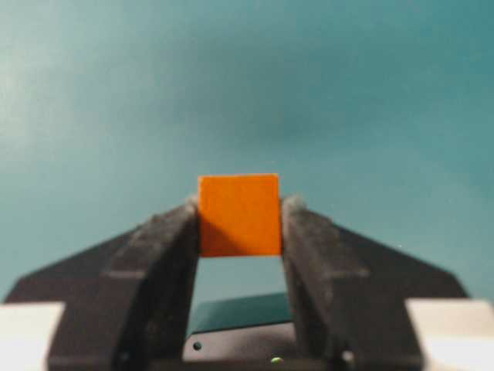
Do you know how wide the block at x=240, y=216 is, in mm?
24 mm.
